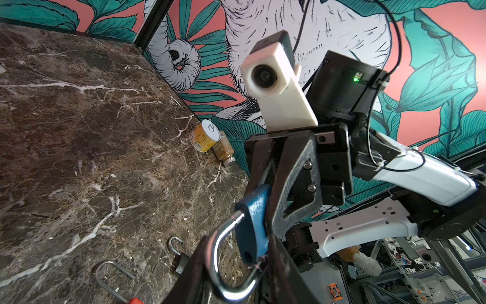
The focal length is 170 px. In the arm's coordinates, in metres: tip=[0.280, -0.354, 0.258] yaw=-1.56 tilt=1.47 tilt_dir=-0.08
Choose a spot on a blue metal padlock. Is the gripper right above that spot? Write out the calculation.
Blue metal padlock: pixel (252, 239)
Where the gripper would land: below the picture
Gap right in the picture ≈ 0.009 m
Gap up in the picture ≈ 0.005 m
Picture right, in the arm's axes = (cos(yaw), sin(yaw)) = (cos(-1.56), sin(-1.56)) = (0.011, -1.000)
Picture up, in the arm's axes = (-sin(yaw), cos(yaw)) = (1.000, 0.011)
Move = gap right * picture right + gap up * picture up = 0.009 * (0.011, -1.000) + 0.005 * (1.000, 0.011) = (0.005, -0.009) m
Target = tip + move = (0.280, -0.354) + (0.005, -0.009) = (0.285, -0.363) m
Distance to move = sqrt(0.005^2 + (-0.009)^2) = 0.010 m
Lined up (within 0.02 m)? 0.010 < 0.02, so yes
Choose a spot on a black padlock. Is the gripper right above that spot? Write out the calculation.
Black padlock: pixel (179, 262)
Where the gripper would land: below the picture
Gap right in the picture ≈ 0.084 m
Gap up in the picture ≈ 0.090 m
Picture right, in the arm's axes = (cos(yaw), sin(yaw)) = (cos(-1.56), sin(-1.56)) = (0.011, -1.000)
Picture up, in the arm's axes = (-sin(yaw), cos(yaw)) = (1.000, 0.011)
Move = gap right * picture right + gap up * picture up = 0.084 * (0.011, -1.000) + 0.090 * (1.000, 0.011) = (0.091, -0.083) m
Target = tip + move = (0.280, -0.354) + (0.091, -0.083) = (0.371, -0.437) m
Distance to move = sqrt(0.091^2 + (-0.083)^2) = 0.123 m
Lined up (within 0.02 m)? 0.123 >= 0.02, so no
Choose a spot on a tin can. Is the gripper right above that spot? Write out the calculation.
Tin can: pixel (205, 135)
Where the gripper would land: below the picture
Gap right in the picture ≈ 0.044 m
Gap up in the picture ≈ 0.379 m
Picture right, in the arm's axes = (cos(yaw), sin(yaw)) = (cos(-1.56), sin(-1.56)) = (0.011, -1.000)
Picture up, in the arm's axes = (-sin(yaw), cos(yaw)) = (1.000, 0.011)
Move = gap right * picture right + gap up * picture up = 0.044 * (0.011, -1.000) + 0.379 * (1.000, 0.011) = (0.379, -0.040) m
Target = tip + move = (0.280, -0.354) + (0.379, -0.040) = (0.659, -0.394) m
Distance to move = sqrt(0.379^2 + (-0.040)^2) = 0.381 m
Lined up (within 0.02 m)? 0.381 >= 0.02, so no
